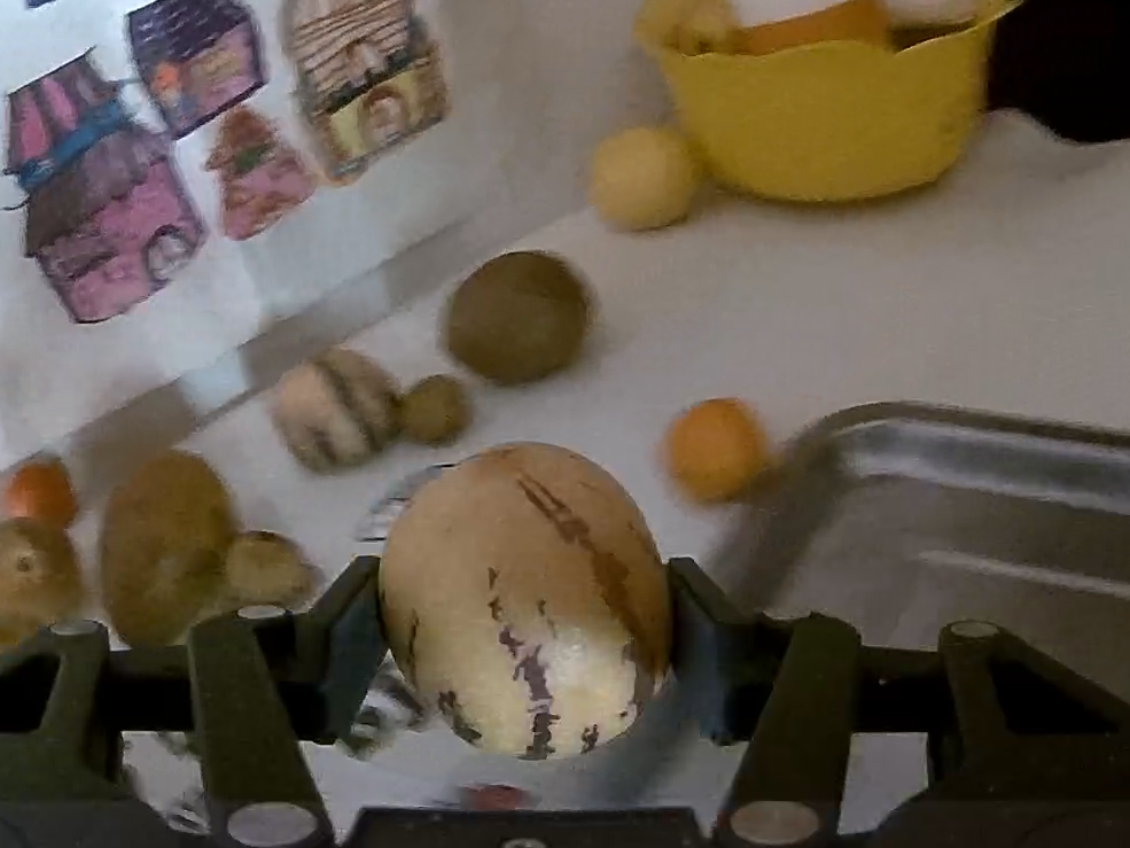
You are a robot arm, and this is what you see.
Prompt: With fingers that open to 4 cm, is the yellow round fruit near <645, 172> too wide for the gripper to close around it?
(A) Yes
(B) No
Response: A

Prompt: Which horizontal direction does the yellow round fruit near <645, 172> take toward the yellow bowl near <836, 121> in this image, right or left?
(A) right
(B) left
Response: A

